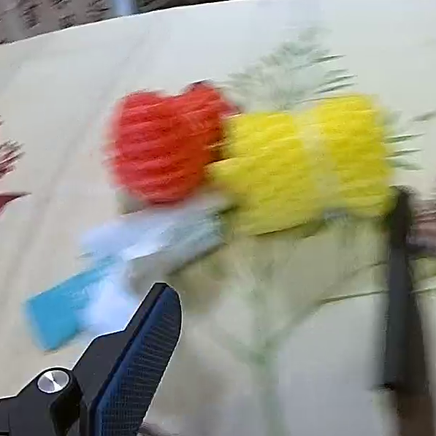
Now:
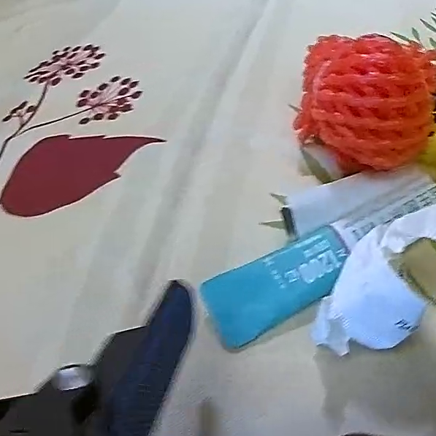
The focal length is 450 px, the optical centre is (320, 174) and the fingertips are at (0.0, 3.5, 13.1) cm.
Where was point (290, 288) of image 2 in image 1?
[80, 304]
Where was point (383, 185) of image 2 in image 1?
[171, 213]
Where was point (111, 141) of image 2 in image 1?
out of view
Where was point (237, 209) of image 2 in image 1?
[62, 246]
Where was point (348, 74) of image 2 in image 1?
[124, 125]
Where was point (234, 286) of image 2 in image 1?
[44, 305]
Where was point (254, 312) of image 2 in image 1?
[58, 324]
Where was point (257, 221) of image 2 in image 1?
[74, 255]
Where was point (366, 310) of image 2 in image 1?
[111, 317]
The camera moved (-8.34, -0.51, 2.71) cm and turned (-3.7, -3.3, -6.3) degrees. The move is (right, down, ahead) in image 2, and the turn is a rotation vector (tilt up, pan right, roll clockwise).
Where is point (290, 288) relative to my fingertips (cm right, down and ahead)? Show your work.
Match in image 1: (80, 304)
Lens distortion: too large to triangulate
Estimated depth ~ 14.3 cm
Right of the camera = (x - centre x) * depth / focal length = (290 - 320) * 14.3 / 450 = -1.0 cm
Down from the camera = (y - centre y) * depth / focal length = (288 - 174) * 14.3 / 450 = 3.6 cm
Offset = (right, down, depth) - fingertips = (-1.0, 3.6, 14.3) - (0.0, 3.5, 13.1) = (-1.0, 0.1, 1.2) cm
Between the fingers? maybe
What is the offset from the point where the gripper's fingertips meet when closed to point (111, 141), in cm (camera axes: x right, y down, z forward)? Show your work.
Match in image 1: out of view, so can't triangulate
Estimated depth ~ 20.5 cm
Right of the camera ~ -10.3 cm
Down from the camera ~ -1.6 cm
Offset = (right, down, depth) - fingertips = (-10.3, -1.6, 20.5) - (0.0, 3.5, 13.1) = (-10.3, -5.1, 7.4) cm
Between the fingers? no
